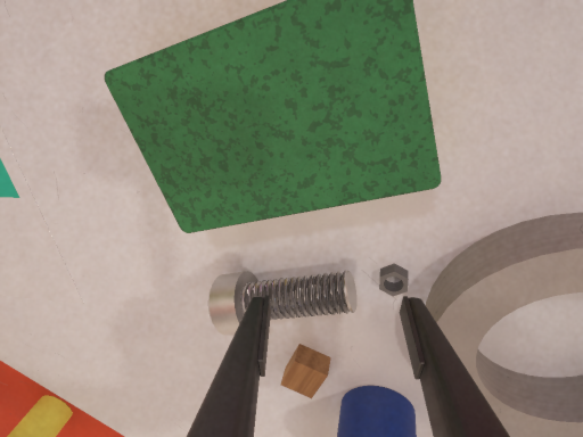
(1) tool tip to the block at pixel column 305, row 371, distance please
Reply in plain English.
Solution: The distance separating the block at pixel column 305, row 371 from the fingertips is 9.5 cm.
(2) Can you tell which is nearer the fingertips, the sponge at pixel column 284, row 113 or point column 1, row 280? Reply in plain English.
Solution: Of the sponge at pixel column 284, row 113 and point column 1, row 280, the one with less distance to the fingertips is the sponge at pixel column 284, row 113.
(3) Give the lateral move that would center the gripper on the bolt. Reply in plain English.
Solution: The arm's lateral step to align the jaws with the bolt is 2.1 cm to the left.
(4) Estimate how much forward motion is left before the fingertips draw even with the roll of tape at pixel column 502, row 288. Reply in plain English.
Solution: The along-axis distance from the fingertips to the roll of tape works out to 1.1 cm.
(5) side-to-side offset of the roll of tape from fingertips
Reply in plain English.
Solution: Laterally, the roll of tape lies away from the gripper tips by 6.5 cm to the right.
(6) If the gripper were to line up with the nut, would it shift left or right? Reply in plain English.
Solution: Horizontally, the nut is offset from the gripper to the right.
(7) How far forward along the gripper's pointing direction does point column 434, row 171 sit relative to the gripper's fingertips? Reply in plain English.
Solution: Along the tool axis, point column 434, row 171 sits beyond the tool tip by 2.1 cm.
